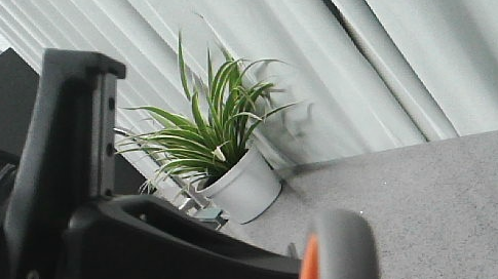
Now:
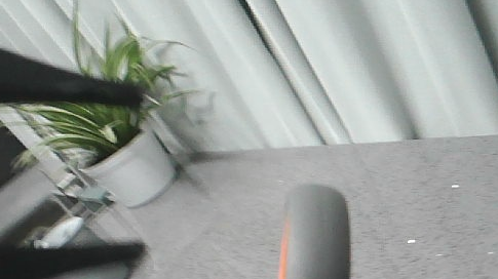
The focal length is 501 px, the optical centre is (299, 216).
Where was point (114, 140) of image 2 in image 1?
[224, 160]
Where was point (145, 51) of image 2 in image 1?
[244, 73]
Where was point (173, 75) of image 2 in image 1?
[271, 92]
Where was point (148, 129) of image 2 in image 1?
[252, 147]
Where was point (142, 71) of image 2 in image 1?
[243, 92]
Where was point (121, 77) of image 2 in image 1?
[224, 100]
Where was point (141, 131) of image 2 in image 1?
[246, 150]
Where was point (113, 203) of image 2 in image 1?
[227, 221]
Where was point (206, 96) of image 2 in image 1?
[305, 109]
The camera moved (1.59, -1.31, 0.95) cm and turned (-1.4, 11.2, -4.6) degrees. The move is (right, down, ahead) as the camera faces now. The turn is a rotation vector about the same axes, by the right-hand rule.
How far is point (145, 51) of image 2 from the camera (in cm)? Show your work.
Same point in image 1: (244, 73)
Lens distortion: small
Corrected for the turn = (244, 73) rotated by (1.4, -11.2, 4.6) degrees = (154, 45)
Parallax in x = 154 − 145 = 9 px, too small to triangulate
Depth ≈ 102.1 cm
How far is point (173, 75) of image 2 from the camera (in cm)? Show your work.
Same point in image 1: (271, 92)
Lens distortion: small
Corrected for the turn = (271, 92) rotated by (1.4, -11.2, 4.6) degrees = (181, 69)
Parallax in x = 181 − 173 = 8 px, too small to triangulate
Depth ≈ 103.0 cm
